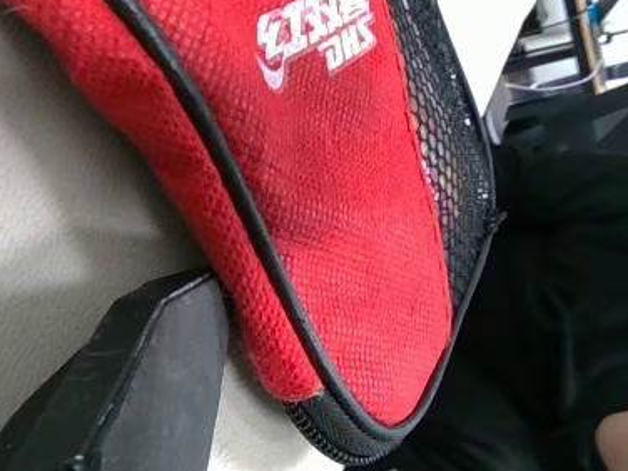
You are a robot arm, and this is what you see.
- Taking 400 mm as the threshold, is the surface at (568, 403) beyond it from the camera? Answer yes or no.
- Yes
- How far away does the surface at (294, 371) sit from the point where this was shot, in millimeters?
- 101 mm
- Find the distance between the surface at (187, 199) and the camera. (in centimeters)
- 9.1 cm
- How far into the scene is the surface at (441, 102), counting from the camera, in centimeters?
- 16.4 cm
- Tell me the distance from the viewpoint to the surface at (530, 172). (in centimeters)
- 77.7 cm
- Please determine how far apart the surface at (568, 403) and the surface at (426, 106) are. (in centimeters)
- 59.0 cm
